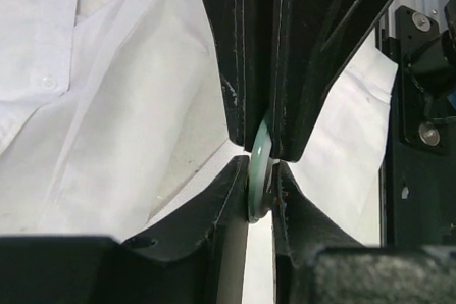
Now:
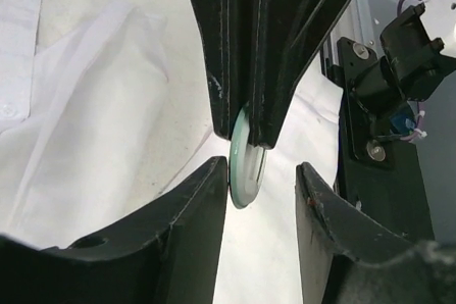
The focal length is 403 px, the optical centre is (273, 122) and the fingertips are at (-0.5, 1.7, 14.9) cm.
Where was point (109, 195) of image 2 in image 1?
[145, 173]
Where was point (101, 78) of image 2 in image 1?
[138, 52]
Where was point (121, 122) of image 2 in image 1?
[159, 98]
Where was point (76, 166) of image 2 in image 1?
[111, 143]
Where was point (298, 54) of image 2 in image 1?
[333, 52]
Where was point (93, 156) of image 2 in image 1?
[129, 133]
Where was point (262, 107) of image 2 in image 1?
[284, 120]
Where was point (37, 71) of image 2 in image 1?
[76, 43]
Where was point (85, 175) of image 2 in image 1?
[121, 153]
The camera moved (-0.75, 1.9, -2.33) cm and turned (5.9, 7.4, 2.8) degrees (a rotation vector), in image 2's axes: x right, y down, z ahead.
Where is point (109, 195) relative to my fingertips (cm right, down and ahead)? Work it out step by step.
In image 1: (145, 173)
Lens distortion: small
With the camera's turn undone = (145, 173) rotated by (-5.9, -7.4, -2.8) degrees = (86, 228)
Shift in y = 228 − 195 = 33 px
Pixels from centre = 228 − 122 = 106 px
Depth = (focal length × move down − pixels from centre × move ahead) / shift = (403 × 1.9 − 106 × (-2.33)) / 33 = (765.7 − (-246.98)) / 33 = 1012.68 / 33 = 30.7 cm
Right of the camera = (x − centre x) × depth / focal length = (109 − 273) × 30.7 / 403 = -12.5 cm
Down from the camera = (y − centre y) × depth / focal length = (195 − 122) × 30.7 / 403 = 5.6 cm
From the fingertips = (right, down, depth) − fingertips = (-12.5, 5.6, 30.7) − (-0.5, 1.7, 14.9) = (-12.0, 3.9, 15.8) cm
If I closed now, would that point be between the fingertips? no
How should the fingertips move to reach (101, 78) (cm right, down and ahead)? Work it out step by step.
In image 1: (138, 52)
Lens distortion: small
With the camera's turn undone = (138, 52) rotated by (-5.9, -7.4, -2.8) degrees = (77, 100)
Shift in x = 77 − 101 = -24 px
Pixels from centre = 77 − 273 = -196 px
Depth = (focal length × move right − pixels from centre × move ahead) / shift = (403 × (-0.75) − (-196) × (-2.33)) / (-24) = (-302.25 − 456.68) / (-24) = -758.93 / (-24) = 31.6 cm
Right of the camera = (x − centre x) × depth / focal length = (101 − 273) × 31.6 / 403 = -13.5 cm
Down from the camera = (y − centre y) × depth / focal length = (78 − 122) × 31.6 / 403 = -3.5 cm
From the fingertips = (right, down, depth) − fingertips = (-13.5, -3.5, 31.6) − (-0.5, 1.7, 14.9) = (-13.0, -5.2, 16.7) cm
If I closed now, would that point be between the fingertips? no
